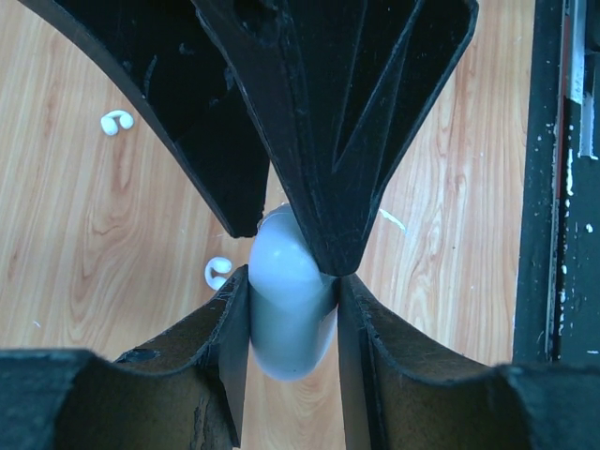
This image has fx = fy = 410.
Q1. Under 600 mm from the camera, the spot at pixel (143, 285)?
A1. Yes.

Q2. Is the spot at pixel (542, 160) located more distant from the camera compared to the spot at pixel (272, 306)?
A2. Yes.

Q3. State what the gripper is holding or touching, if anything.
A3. The gripper is holding a smooth, glossy, whitish rounded object between its black fingers.

Q4. What's the camera depth reading for the white charging case at (290, 328)? Use a full sentence.
A4. In this image, the depth of the white charging case at (290, 328) is roughly 125 mm.

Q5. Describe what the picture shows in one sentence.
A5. Black gripper fingers hold a glossy, rounded whitish object over a light wood-grain surface, with two small white C-shaped items to the left and a dark object with metallic parts along the right edge.

Q6. The white earbud at (218, 267) is how far from the camera? Use a full sentence.
A6. Relative to the camera, the white earbud at (218, 267) sits at a depth of 345 mm.

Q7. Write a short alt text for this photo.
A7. Black gripper fingers grasp a smooth whitish object above a wood-grain surface with small white C-shaped items on it.

